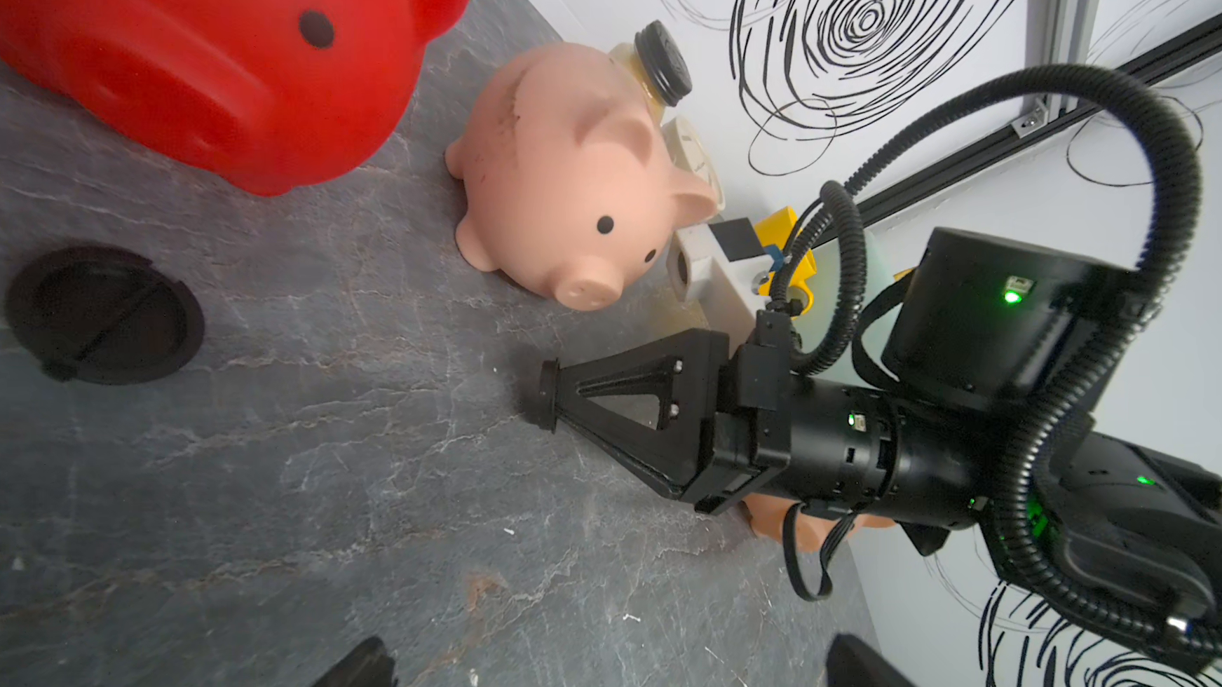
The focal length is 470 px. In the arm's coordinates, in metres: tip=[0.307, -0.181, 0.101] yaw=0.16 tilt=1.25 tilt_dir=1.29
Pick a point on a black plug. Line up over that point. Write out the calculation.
Black plug: pixel (549, 416)
Spot straight below the gripper: (360, 658)
Error right in the image ≈ 0.065 m
Error up in the image ≈ 0.102 m
Image right, in the arm's axes = (cos(yaw), sin(yaw)) = (cos(0.16), sin(0.16)) = (0.987, 0.159)
Image up, in the arm's axes = (-sin(yaw), cos(yaw)) = (-0.159, 0.987)
Move = error right * image right + error up * image up = 0.065 * (0.987, 0.159) + 0.102 * (-0.159, 0.987) = (0.048, 0.111) m
New position = tip + move = (0.307, -0.181) + (0.048, 0.111) = (0.355, -0.070) m
Distance to move = sqrt(0.048^2 + 0.111^2) = 0.121 m
Lined up before moving (within 0.02 m)? 0.121 >= 0.02, so no
